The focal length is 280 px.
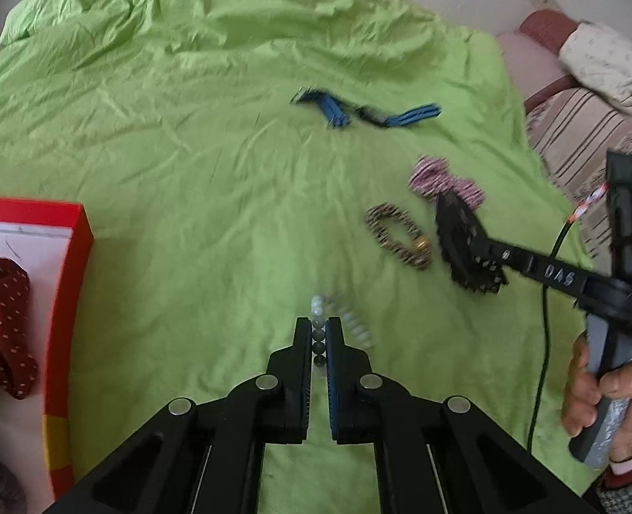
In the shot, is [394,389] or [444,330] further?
[444,330]

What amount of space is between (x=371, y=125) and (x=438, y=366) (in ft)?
0.96

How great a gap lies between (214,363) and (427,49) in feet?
1.79

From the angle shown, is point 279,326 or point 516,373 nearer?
point 279,326

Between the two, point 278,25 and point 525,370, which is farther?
point 278,25

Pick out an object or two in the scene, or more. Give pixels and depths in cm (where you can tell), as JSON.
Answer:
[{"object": "green sheet", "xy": [184, 152], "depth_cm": 19.7}, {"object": "pale bead bracelet", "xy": [343, 318]}]

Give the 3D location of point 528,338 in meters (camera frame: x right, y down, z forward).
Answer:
(0.217, 0.085, 0.220)

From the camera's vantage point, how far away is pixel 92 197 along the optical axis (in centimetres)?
14.9

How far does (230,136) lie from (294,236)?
11.4cm

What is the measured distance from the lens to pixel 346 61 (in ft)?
1.14

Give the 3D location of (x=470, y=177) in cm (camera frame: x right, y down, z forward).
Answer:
(21.9, -11.2, 34.5)

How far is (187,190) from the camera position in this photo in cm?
18.0

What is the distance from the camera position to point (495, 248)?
0.18 meters

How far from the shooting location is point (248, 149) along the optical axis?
22.1 centimetres

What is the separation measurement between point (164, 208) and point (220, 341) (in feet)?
0.32

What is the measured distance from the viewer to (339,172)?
0.808 feet

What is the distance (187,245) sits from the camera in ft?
0.53

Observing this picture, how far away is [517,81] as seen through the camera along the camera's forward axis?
1.601 ft
